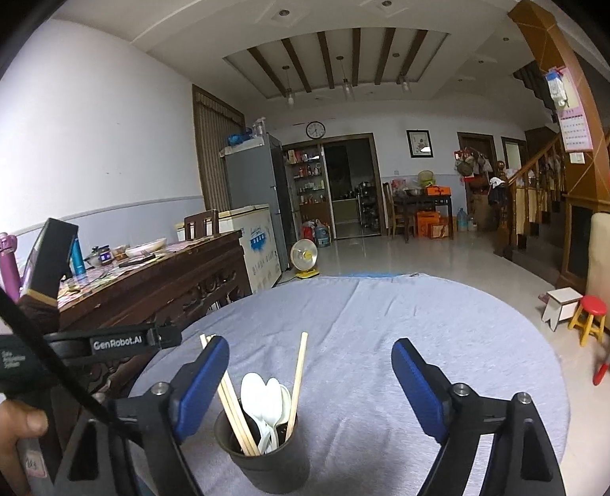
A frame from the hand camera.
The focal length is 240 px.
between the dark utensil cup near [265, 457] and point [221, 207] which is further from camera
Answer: point [221, 207]
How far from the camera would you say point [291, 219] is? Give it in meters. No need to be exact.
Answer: about 3.44 meters
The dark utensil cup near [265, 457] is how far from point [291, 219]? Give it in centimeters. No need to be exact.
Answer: about 335 centimeters
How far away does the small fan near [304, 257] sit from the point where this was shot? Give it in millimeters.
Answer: about 2689 millimeters
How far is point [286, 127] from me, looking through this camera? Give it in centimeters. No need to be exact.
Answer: about 426 centimeters
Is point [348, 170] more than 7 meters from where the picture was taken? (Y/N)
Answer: N
